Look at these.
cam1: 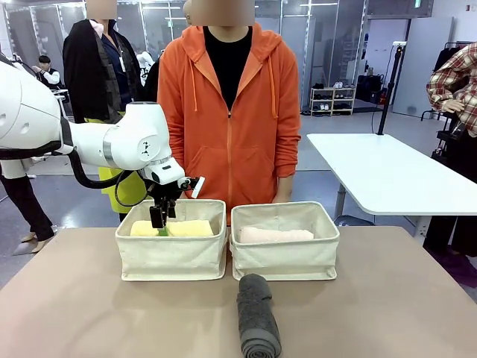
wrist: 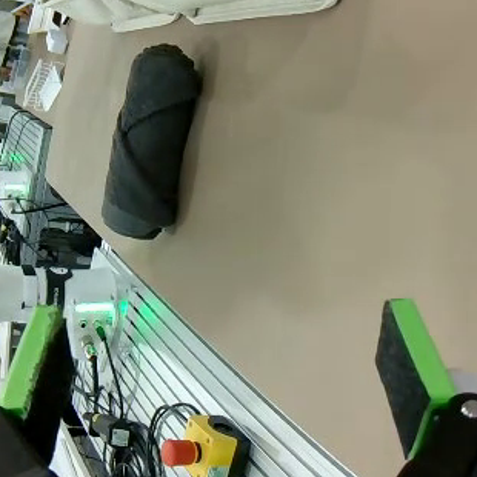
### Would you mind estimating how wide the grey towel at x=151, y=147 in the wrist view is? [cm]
7.9 cm

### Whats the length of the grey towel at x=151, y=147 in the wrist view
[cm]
21.0 cm

